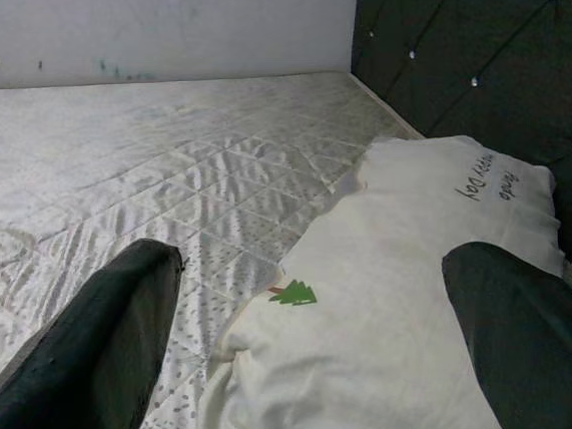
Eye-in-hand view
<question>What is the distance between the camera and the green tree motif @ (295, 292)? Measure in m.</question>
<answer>around 0.415 m</answer>
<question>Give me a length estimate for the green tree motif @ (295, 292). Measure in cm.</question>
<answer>around 4.7 cm</answer>
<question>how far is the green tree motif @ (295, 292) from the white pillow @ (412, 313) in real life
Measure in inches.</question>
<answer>around 4.5 in</answer>
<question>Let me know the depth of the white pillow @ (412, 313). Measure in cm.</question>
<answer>around 37.5 cm</answer>
